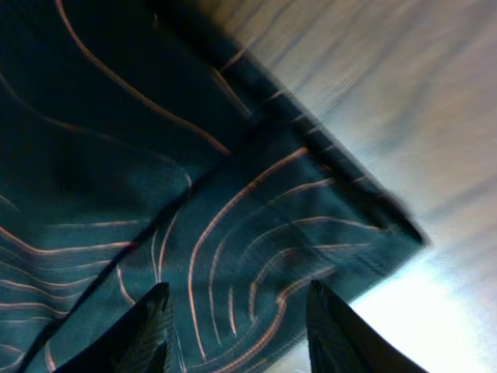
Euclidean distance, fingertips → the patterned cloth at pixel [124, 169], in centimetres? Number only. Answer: 5.4
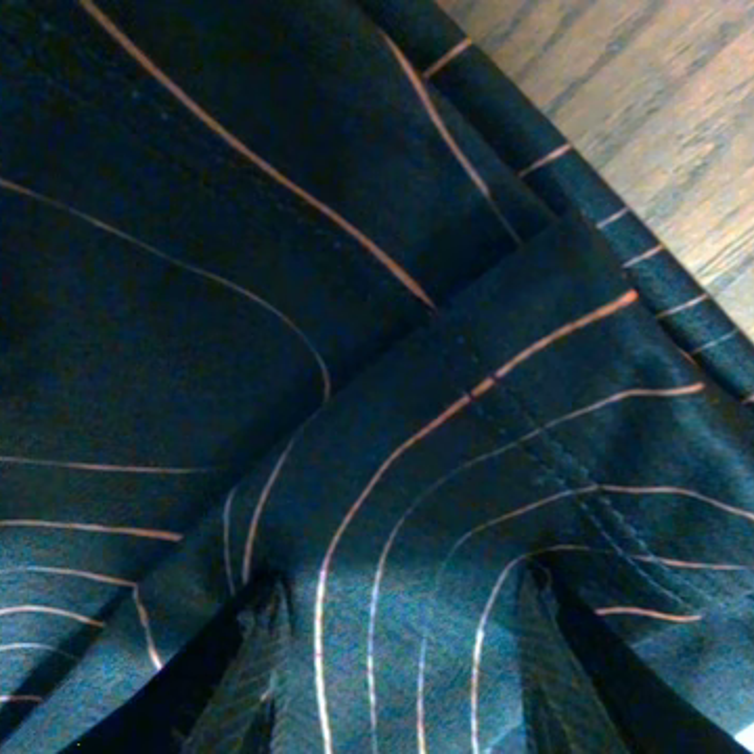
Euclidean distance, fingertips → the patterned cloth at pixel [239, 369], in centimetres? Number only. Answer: 4.1
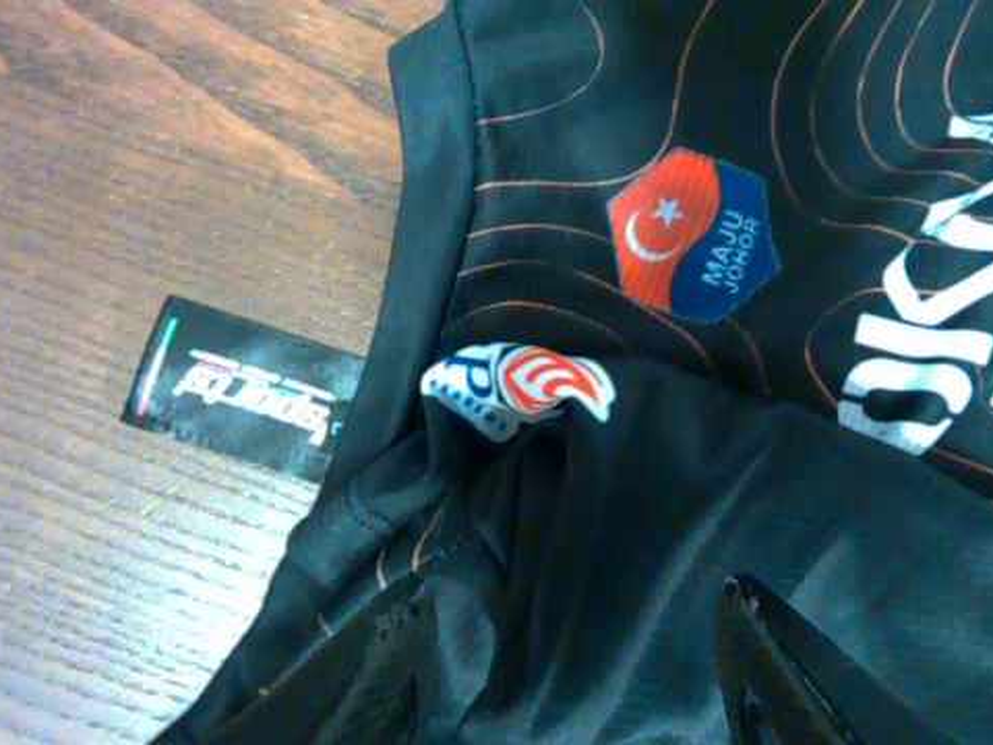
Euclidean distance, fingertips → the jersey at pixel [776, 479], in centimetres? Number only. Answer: 6.1
